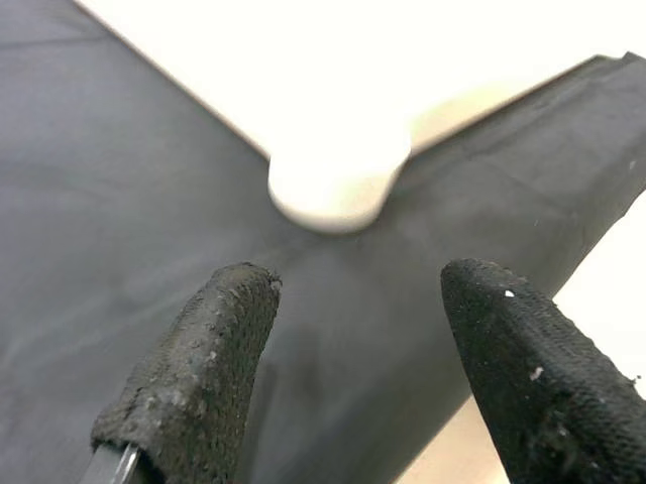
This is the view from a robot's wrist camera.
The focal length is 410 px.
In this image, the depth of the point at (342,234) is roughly 7.5 inches.
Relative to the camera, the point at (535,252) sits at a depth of 8.8 inches.
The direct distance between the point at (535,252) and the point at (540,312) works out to 6.8 inches.
